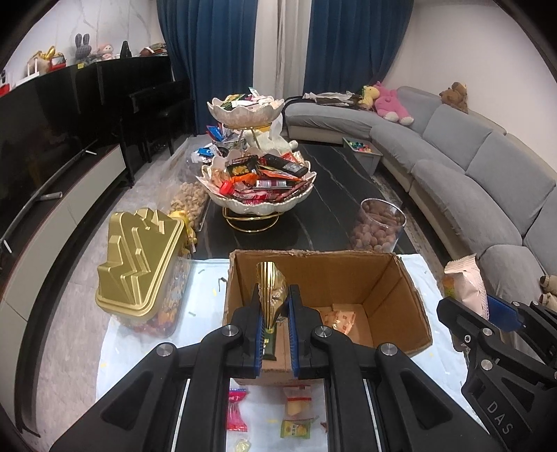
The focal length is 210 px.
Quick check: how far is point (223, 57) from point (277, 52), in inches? approximately 23.4 inches
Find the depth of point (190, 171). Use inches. approximately 20.4 inches
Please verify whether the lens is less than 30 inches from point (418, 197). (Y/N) N
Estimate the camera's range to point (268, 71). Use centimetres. approximately 183.2 centimetres
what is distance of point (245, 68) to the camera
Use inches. approximately 70.2 inches
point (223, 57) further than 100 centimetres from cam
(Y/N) Y
